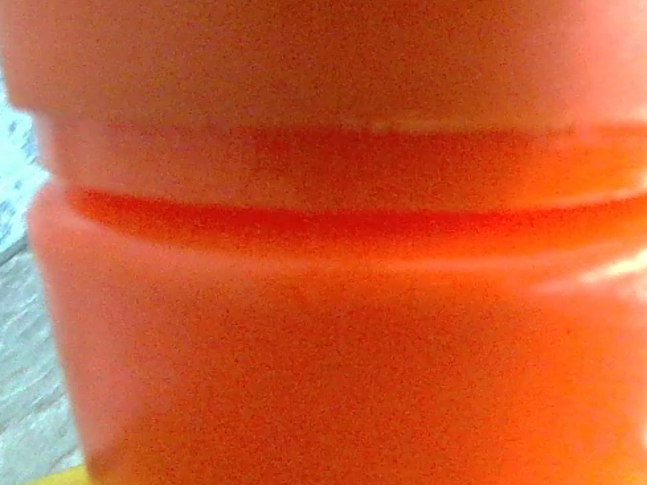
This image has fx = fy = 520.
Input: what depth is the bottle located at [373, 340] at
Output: 44 millimeters
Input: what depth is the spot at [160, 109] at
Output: 46 millimeters
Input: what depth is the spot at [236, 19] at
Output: 42 millimeters
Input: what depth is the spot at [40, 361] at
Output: 469 millimeters
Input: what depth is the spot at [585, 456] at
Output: 49 millimeters
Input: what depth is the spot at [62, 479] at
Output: 72 millimeters
